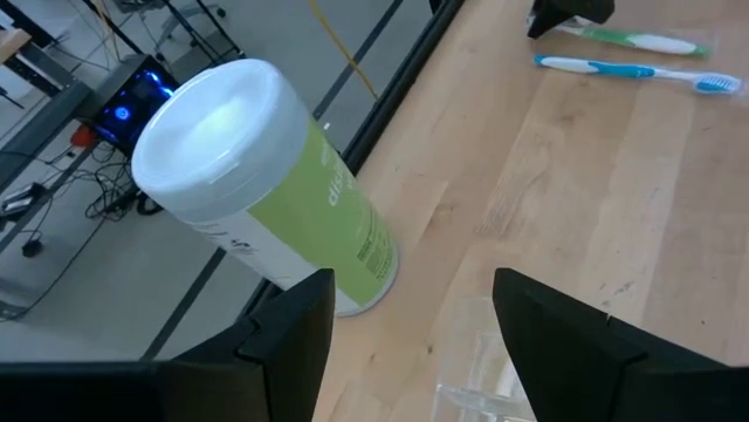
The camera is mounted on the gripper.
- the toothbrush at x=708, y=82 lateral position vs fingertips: 283mm to the right
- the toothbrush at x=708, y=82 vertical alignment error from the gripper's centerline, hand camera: 52mm up
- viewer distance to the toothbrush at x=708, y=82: 334mm
